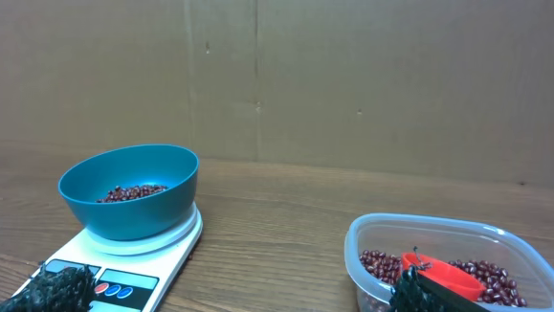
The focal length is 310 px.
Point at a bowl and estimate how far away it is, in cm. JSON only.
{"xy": [144, 164], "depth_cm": 46.5}
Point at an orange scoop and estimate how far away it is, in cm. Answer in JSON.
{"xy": [442, 273], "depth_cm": 28.6}
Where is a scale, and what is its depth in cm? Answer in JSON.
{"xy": [136, 267], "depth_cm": 34.2}
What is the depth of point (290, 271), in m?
0.361
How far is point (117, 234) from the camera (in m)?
0.342
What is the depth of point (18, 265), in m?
0.384
